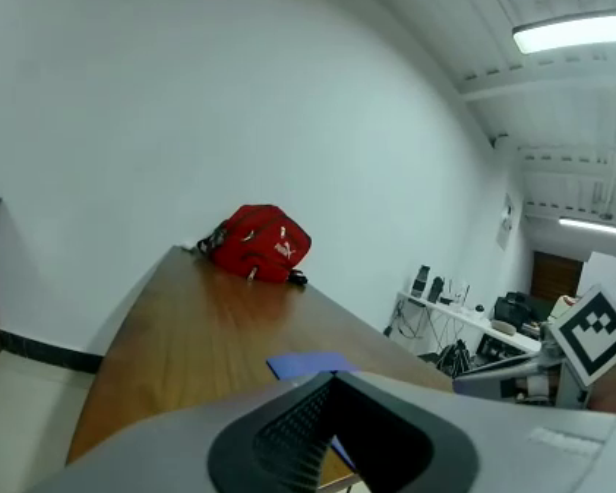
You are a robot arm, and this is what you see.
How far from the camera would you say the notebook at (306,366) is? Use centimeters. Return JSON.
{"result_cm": 31.6}

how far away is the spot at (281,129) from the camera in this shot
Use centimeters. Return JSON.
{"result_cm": 99.6}

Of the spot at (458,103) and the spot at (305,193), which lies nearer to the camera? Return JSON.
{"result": "spot at (305,193)"}

